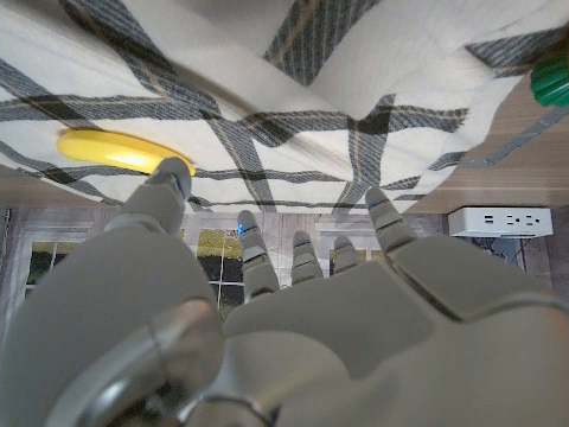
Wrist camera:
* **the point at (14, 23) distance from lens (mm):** 162
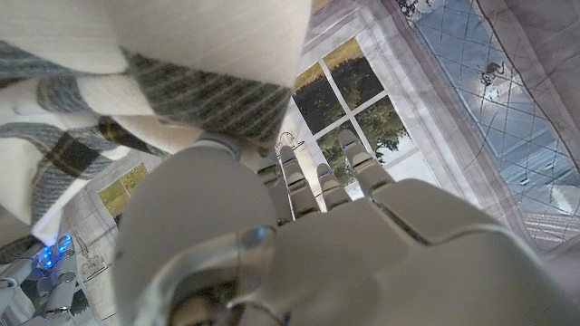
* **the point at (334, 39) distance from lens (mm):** 418
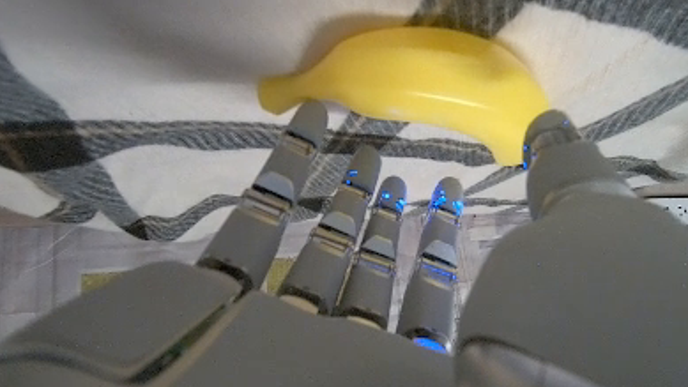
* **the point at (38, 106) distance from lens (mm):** 193
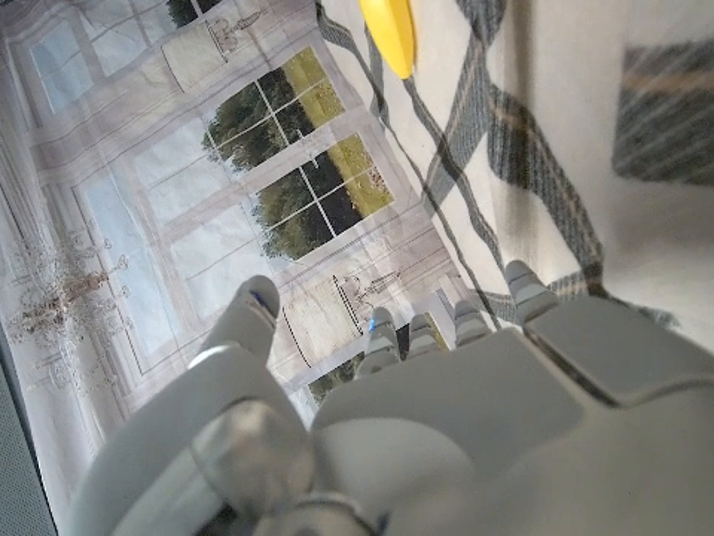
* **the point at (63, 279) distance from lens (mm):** 672
